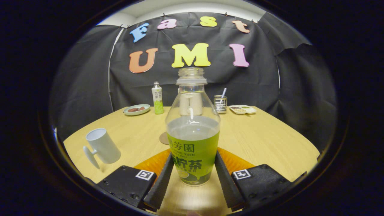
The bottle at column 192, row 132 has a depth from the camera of 0.09 meters.
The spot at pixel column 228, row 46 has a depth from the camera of 0.60 meters.
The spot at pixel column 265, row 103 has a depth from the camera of 0.71 meters.
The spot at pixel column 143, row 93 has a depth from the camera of 0.76 meters.
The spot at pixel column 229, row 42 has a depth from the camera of 0.59 meters.
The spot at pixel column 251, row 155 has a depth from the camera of 0.20 meters.
